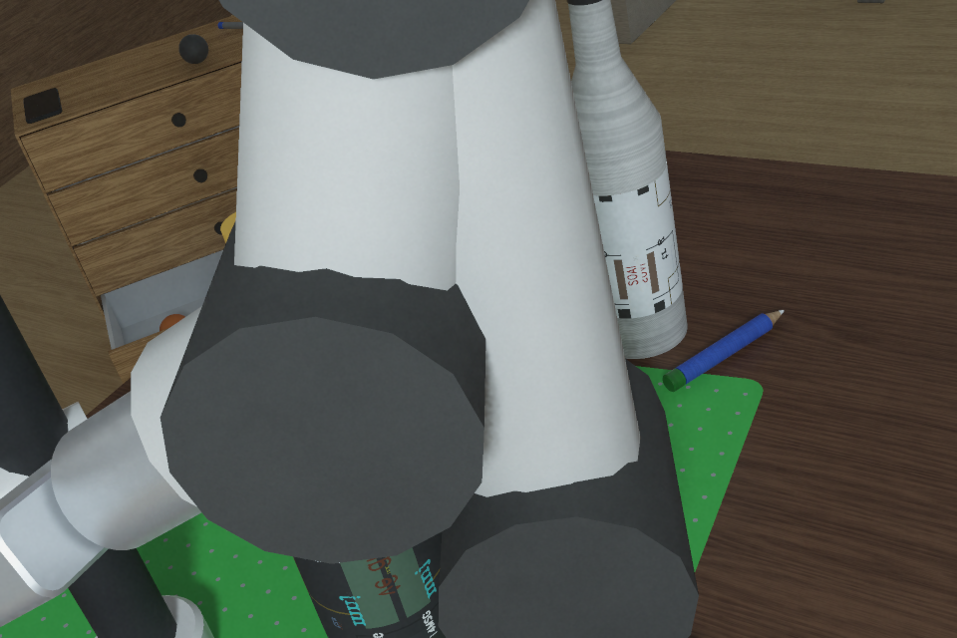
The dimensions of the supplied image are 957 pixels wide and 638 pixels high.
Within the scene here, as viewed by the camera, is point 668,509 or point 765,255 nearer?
point 668,509

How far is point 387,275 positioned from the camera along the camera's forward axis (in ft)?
1.20

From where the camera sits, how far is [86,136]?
7.089ft

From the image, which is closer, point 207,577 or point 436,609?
point 436,609

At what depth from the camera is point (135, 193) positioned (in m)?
2.25

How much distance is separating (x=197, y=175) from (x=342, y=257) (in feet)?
6.48

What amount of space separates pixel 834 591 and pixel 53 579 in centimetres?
45.4

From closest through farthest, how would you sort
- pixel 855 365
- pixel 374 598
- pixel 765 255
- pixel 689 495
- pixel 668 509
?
1. pixel 668 509
2. pixel 374 598
3. pixel 689 495
4. pixel 855 365
5. pixel 765 255

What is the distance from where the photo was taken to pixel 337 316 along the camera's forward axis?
342 mm

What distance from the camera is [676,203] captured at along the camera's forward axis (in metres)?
1.08

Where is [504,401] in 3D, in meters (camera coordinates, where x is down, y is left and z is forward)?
(0.030, -0.010, 0.418)

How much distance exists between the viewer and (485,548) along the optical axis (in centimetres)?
43.9

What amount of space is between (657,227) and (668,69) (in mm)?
2513

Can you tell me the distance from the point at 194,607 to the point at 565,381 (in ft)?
1.37

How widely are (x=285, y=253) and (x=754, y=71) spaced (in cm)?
294.4

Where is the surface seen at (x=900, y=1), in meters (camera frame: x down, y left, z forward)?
(-0.915, -1.216, 3.288)

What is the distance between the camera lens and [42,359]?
2.65 meters

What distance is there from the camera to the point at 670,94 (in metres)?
3.11

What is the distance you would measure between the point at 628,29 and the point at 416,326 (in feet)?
10.54

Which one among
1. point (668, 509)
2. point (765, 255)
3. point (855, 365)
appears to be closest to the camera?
point (668, 509)

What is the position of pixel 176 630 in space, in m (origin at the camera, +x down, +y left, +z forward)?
(0.197, 0.190, 0.720)

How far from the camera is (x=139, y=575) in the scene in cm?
68.2
